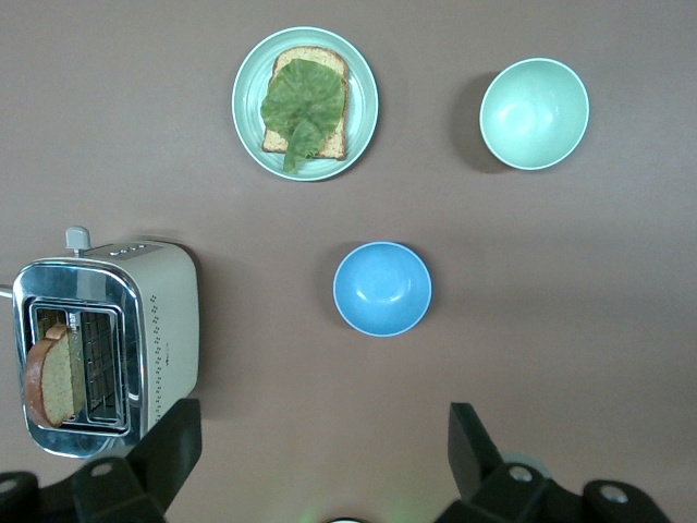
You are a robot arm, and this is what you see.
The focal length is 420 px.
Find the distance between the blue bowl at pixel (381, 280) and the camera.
63.0 cm

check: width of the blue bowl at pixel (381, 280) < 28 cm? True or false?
true

